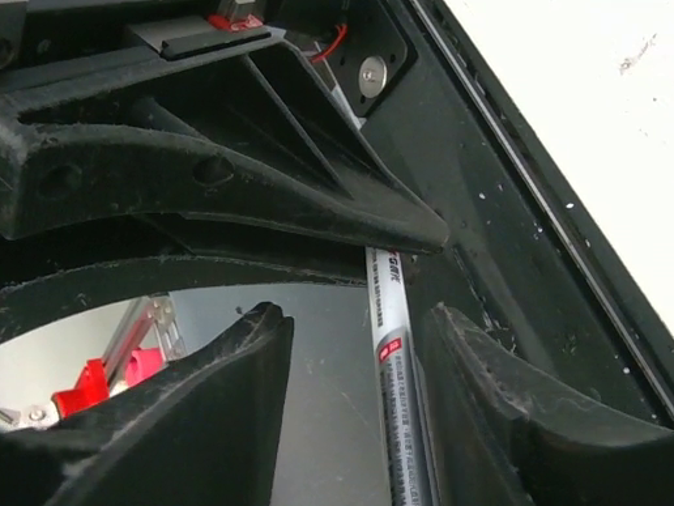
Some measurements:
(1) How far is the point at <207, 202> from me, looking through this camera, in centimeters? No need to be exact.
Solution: 13
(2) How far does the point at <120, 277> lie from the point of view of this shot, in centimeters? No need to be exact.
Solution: 14
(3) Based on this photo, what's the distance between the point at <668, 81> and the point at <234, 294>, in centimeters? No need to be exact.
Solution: 46
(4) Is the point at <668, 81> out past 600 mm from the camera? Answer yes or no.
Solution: No.
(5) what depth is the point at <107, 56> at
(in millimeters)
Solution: 122
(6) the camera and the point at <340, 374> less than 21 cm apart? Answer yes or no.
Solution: No.
